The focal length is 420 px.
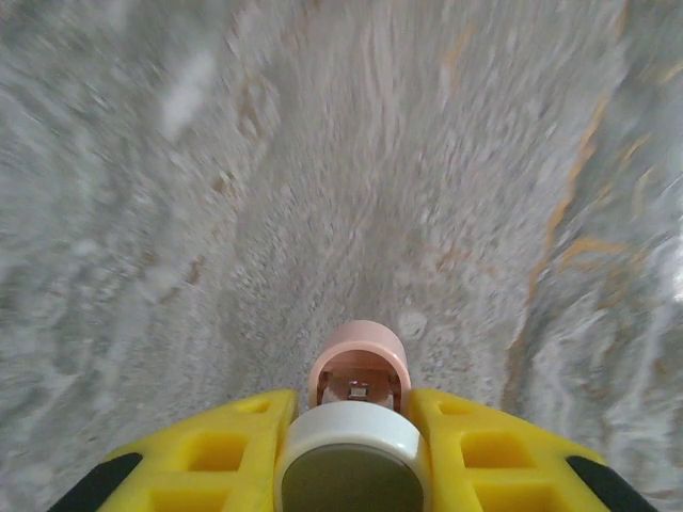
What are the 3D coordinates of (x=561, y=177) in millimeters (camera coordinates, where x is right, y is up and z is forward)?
(71, 26, 137)

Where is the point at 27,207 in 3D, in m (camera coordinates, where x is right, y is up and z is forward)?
(-0.125, 0.019, 0.162)

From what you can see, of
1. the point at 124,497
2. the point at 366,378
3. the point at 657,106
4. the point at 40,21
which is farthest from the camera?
the point at 40,21

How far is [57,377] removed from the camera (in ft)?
0.56

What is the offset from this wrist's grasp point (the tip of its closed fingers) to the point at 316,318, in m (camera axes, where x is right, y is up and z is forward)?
(-0.012, 0.012, 0.060)

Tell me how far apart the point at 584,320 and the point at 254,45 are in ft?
0.48

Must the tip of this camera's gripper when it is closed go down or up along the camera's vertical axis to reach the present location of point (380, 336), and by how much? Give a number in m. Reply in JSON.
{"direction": "up", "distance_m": 0.018}

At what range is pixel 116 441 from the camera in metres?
0.17

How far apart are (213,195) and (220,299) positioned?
38 millimetres

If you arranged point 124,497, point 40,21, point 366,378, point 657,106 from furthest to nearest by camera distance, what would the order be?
point 40,21, point 657,106, point 366,378, point 124,497

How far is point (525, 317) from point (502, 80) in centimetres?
8.0

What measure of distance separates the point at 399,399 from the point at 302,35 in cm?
12.1

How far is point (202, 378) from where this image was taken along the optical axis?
16.1 cm

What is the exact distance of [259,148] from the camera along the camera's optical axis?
0.486ft

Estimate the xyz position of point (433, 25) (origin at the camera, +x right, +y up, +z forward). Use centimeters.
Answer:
(2.9, 7.6, 13.6)

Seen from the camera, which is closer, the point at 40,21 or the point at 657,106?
the point at 657,106

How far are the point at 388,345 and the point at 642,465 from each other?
0.402 ft

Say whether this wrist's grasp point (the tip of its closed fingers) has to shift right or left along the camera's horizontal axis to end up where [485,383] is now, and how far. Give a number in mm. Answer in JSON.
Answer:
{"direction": "right", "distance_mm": 48}

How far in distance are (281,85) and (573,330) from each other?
131 mm

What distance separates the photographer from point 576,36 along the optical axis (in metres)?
0.13

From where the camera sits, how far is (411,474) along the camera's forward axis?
6.3 centimetres

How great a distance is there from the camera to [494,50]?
13.5 cm

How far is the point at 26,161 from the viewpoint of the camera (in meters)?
0.16

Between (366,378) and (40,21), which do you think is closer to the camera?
(366,378)

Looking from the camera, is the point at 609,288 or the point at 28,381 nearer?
the point at 609,288

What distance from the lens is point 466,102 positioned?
0.14 meters

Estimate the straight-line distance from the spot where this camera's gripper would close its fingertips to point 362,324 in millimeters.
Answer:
20
